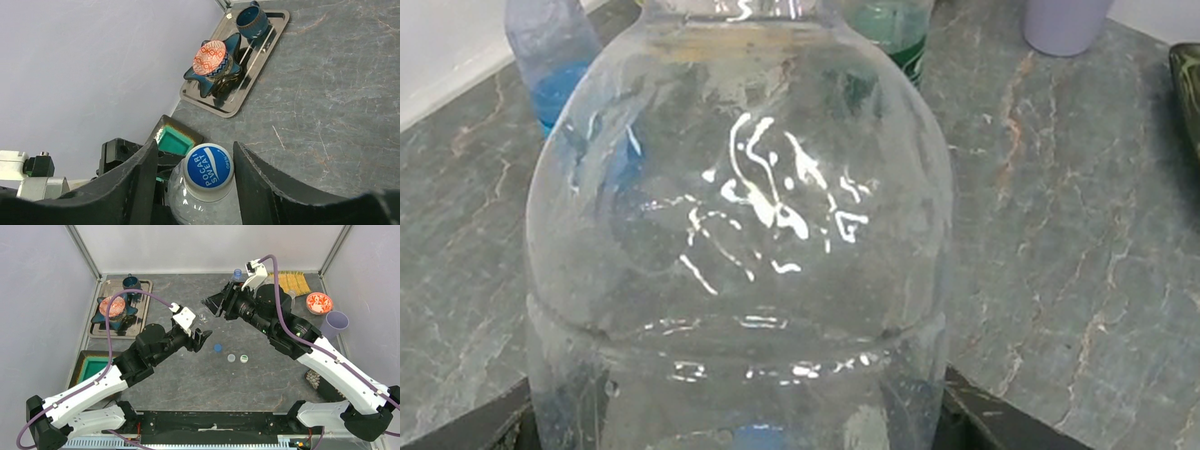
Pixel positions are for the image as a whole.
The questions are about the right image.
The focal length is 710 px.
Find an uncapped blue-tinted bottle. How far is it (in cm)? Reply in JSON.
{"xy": [545, 18], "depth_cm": 41.3}
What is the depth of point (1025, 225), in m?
0.526
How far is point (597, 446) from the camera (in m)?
0.081
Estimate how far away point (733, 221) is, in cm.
7.5
